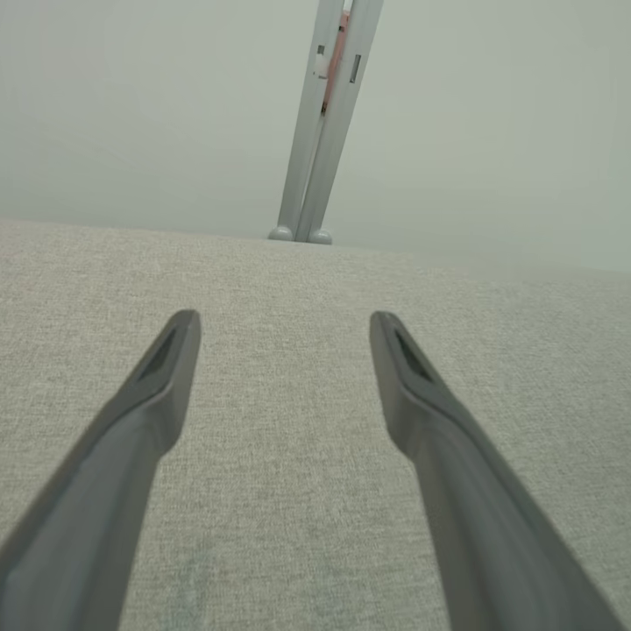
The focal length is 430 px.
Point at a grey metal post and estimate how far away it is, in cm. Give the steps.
Position in the image: (333, 124)
Endpoints: (298, 113), (350, 124)
Size in pixels = √((350 - 298)² + (124 - 113)²) = 53 px
Actual size ≈ 7.8 cm
Distance = focal length · actual size / size in pixels = 430 · 7.8 / 53 = 63.3 cm
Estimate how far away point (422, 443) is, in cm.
7.4
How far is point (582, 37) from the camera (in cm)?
58.9
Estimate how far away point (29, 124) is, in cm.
56.0
